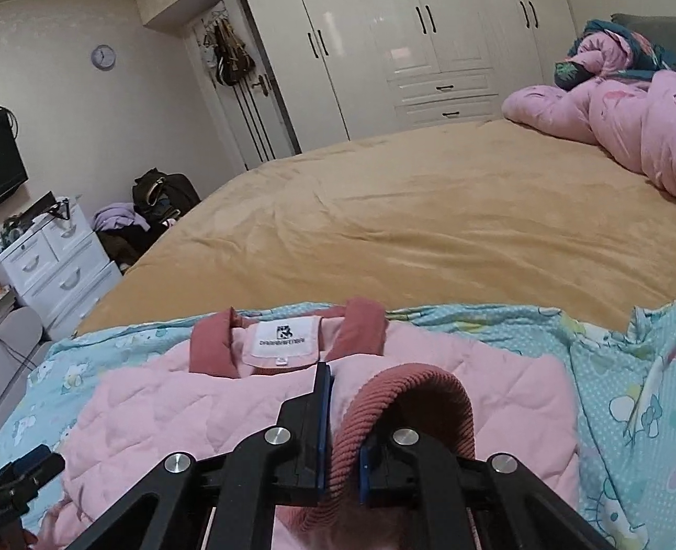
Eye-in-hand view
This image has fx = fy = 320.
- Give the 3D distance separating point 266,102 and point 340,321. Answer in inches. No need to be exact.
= 108
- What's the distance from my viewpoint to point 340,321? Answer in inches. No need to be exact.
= 14
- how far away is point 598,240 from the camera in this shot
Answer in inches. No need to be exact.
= 15
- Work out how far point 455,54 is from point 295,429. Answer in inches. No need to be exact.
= 97
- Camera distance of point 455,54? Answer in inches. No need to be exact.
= 69
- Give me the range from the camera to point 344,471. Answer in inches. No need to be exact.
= 3
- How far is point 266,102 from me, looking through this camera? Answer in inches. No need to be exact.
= 98
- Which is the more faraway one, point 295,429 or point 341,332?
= point 341,332
